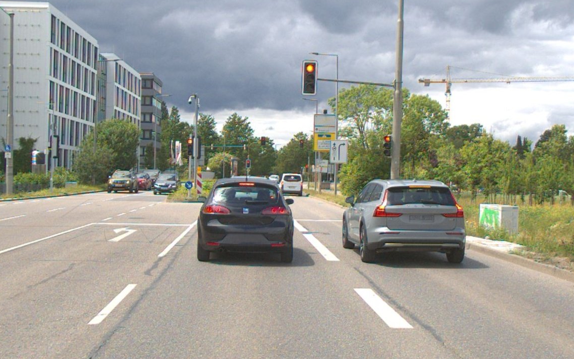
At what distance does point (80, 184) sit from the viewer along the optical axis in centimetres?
6371

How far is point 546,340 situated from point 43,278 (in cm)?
713

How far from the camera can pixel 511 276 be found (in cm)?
1299

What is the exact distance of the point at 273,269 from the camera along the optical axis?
13507 millimetres

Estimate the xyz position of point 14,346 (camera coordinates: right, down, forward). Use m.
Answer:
(-2.45, 1.42, 7.24)

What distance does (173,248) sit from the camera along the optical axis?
16766mm

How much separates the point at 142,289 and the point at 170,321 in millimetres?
2358

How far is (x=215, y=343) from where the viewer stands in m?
7.58

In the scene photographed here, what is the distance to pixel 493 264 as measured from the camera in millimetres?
14702

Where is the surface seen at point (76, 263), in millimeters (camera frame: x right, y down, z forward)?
(-3595, 1365, 13776)

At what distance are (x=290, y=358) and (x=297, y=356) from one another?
20cm

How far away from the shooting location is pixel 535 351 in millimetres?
7357

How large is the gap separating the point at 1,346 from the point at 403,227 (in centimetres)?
832

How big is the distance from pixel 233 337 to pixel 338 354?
1.22 metres

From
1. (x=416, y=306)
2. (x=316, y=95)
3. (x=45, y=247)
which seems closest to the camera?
(x=416, y=306)

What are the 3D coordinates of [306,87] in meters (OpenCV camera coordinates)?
(0.83, -3.68, 34.20)

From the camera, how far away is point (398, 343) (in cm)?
770

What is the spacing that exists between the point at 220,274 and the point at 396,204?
3.50 metres

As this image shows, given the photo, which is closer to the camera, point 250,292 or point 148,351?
point 148,351

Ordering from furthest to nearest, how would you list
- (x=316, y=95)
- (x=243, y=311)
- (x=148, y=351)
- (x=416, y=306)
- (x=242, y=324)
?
(x=316, y=95) > (x=416, y=306) > (x=243, y=311) > (x=242, y=324) > (x=148, y=351)

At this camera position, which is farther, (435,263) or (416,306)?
(435,263)

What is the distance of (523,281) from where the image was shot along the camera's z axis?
40.8ft
